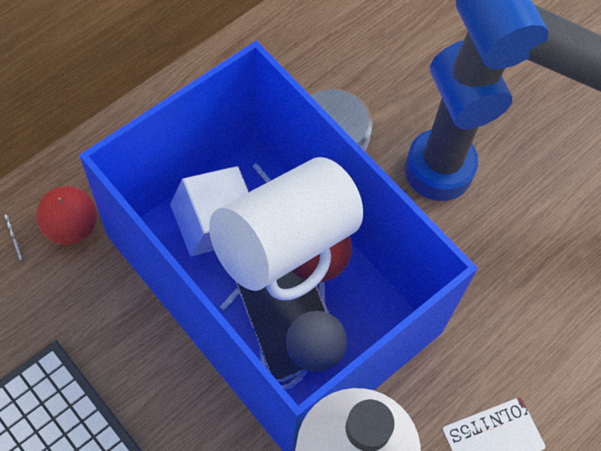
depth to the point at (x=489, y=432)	90 cm
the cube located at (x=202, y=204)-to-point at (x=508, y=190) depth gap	14 cm
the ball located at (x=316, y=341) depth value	84 cm
